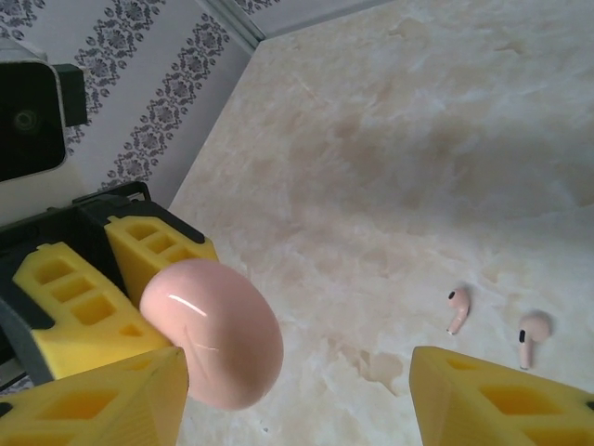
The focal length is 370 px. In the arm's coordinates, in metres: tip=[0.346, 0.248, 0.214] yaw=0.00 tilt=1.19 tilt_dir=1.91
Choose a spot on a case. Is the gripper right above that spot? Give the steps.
Case: at (213, 334)
Going straight down, the gripper lands at: (509, 430)
Error right in the picture: about -0.017 m
Error up in the picture: about 0.007 m
Picture right, in the arm's axes = (cos(yaw), sin(yaw)) = (cos(0.00), sin(0.00)) = (1.000, 0.000)
Picture up, in the arm's axes = (-sin(yaw), cos(yaw)) = (0.000, 1.000)
Move = error right * picture right + error up * picture up = -0.017 * (1.000, 0.000) + 0.007 * (0.000, 1.000) = (-0.017, 0.007) m
New position = tip + move = (0.346, 0.248) + (-0.017, 0.007) = (0.329, 0.255) m
Distance to move = sqrt((-0.017)^2 + 0.007^2) = 0.018 m
Lined up (within 0.02 m)? 0.018 < 0.02, so yes
